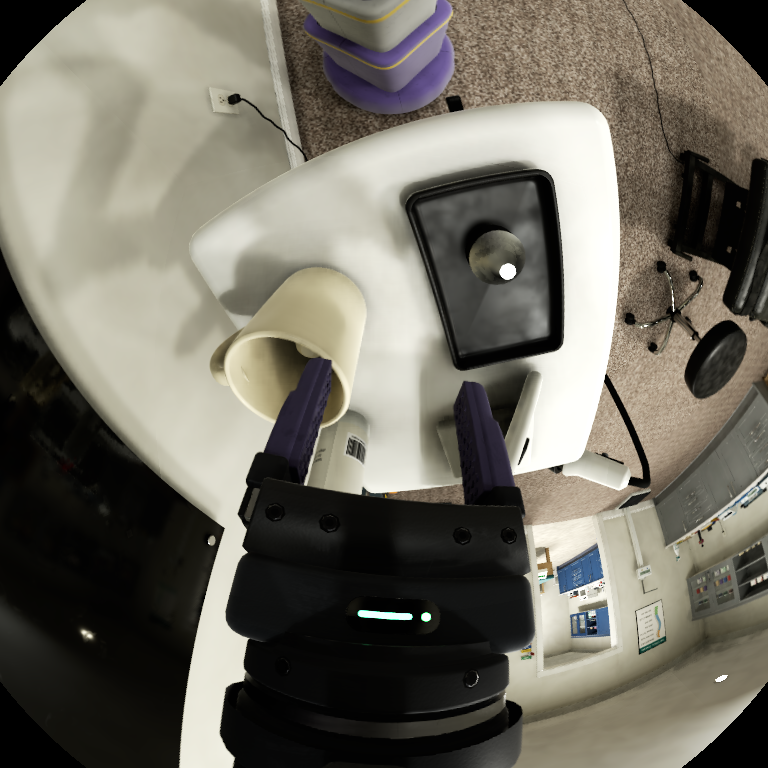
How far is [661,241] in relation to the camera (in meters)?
0.868

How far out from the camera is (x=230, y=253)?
20.0 centimetres

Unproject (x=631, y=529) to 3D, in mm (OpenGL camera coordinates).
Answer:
(3492, -2053, -2715)

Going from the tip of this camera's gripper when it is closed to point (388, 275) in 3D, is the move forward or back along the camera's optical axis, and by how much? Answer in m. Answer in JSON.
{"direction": "forward", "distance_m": 0.080}

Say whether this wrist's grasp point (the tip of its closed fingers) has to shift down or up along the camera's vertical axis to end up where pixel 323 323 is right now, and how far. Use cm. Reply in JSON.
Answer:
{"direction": "up", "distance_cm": 3.3}

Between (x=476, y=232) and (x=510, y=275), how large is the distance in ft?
0.138

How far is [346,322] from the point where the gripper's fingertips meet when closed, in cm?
6.6

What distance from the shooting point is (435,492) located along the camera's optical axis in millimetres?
2648

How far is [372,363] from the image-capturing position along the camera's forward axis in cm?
27.2

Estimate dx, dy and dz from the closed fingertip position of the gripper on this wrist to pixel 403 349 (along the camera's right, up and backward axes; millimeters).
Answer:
(12, 30, -127)

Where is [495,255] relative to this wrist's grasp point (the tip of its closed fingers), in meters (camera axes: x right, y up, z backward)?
(0.063, 0.079, -0.028)

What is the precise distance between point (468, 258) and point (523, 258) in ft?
0.125

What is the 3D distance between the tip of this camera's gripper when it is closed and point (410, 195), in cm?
12.3

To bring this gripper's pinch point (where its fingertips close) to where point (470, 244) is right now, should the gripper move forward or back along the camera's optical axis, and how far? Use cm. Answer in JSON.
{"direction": "forward", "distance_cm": 4.3}

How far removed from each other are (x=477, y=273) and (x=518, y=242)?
3.6 cm

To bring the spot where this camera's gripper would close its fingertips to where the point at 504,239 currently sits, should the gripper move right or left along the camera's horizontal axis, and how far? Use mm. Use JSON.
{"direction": "right", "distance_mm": 71}

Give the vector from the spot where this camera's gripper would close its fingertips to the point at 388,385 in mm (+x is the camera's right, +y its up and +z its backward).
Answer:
(-1, -2, -159)

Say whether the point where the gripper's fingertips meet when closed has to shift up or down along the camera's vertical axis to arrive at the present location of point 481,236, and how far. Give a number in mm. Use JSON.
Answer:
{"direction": "up", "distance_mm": 94}

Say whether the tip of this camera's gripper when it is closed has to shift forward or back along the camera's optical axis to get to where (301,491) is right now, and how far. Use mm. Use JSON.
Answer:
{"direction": "back", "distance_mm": 65}

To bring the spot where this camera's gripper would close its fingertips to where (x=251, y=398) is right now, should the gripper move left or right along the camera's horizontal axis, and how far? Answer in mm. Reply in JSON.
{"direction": "left", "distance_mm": 95}
